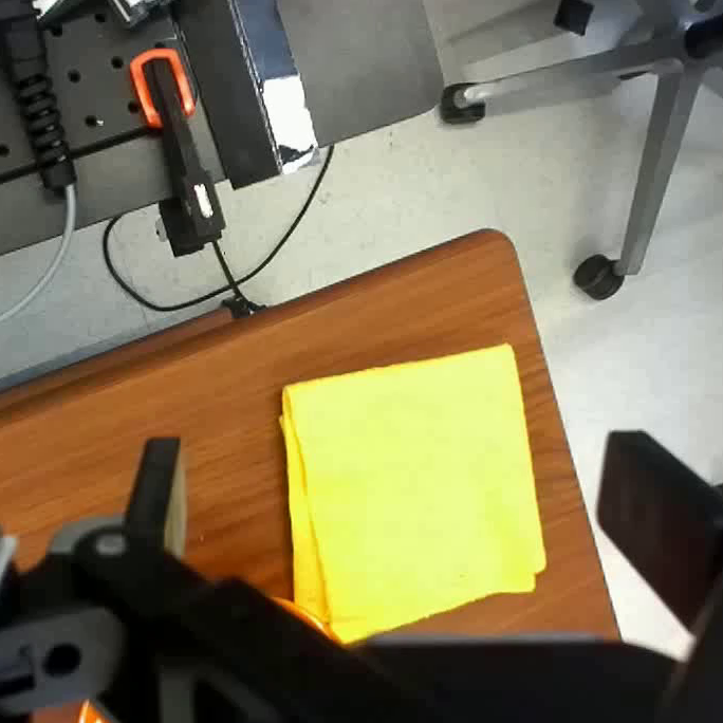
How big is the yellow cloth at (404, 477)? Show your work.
Physical size ~ 15.6 cm
Opposite edges: (384, 368), (429, 614)
Size in pixels = sqrt((429 - 384)**2 + (614 - 368)**2) = 250 px
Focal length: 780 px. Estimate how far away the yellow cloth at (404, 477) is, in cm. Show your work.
Depth = focal length * physical size / size in pixels = 780 * 15.6 / 250 = 48.7 cm
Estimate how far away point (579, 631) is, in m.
0.516
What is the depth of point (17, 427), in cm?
42.4
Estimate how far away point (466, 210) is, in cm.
126.9
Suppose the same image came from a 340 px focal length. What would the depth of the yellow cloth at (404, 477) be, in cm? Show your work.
Depth = focal length * physical size / size in pixels = 340 * 15.6 / 250 = 21.2 cm
